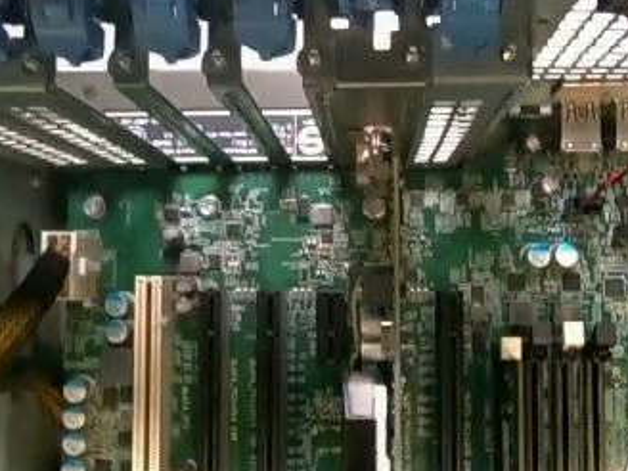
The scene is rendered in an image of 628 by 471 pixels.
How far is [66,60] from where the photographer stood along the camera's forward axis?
0.540 ft

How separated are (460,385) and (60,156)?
0.153 metres

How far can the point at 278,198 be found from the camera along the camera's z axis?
0.269 m

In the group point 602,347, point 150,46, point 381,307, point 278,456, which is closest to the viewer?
point 150,46

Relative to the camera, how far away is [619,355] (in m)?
0.256

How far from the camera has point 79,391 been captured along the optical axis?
26.1 centimetres

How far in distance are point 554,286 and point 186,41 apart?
16.3cm

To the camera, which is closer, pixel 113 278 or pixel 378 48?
pixel 378 48

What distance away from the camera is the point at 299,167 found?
0.269 m

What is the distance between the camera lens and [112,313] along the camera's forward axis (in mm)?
263

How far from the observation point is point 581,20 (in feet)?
0.585

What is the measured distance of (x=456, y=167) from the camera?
0.867 feet

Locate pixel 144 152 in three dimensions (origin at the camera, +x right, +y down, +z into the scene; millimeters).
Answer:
(-54, -27, 242)

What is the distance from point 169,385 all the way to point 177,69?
0.133m

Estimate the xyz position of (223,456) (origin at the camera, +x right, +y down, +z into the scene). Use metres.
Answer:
(-0.032, 0.077, 0.262)

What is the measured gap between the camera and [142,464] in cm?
25.2

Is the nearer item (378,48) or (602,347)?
(378,48)

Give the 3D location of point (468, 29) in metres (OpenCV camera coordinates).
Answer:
(0.030, -0.040, 0.147)

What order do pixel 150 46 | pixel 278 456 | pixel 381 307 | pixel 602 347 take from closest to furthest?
pixel 150 46 < pixel 381 307 < pixel 602 347 < pixel 278 456

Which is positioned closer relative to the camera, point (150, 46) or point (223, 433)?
point (150, 46)

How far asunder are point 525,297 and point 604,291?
27 millimetres

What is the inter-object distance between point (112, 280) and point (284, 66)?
13.5 centimetres

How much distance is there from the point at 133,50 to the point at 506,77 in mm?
80
